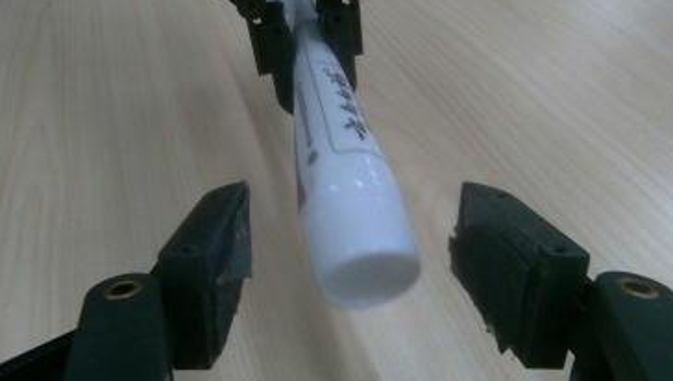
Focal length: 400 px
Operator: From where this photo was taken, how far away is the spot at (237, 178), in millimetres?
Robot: 208 mm
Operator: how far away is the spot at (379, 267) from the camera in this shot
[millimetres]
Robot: 94 mm
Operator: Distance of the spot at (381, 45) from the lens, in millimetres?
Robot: 291 mm
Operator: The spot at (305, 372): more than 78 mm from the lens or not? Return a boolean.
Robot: true
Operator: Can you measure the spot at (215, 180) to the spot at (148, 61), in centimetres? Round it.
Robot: 12 cm
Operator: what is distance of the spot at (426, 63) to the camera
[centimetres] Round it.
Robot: 28 cm
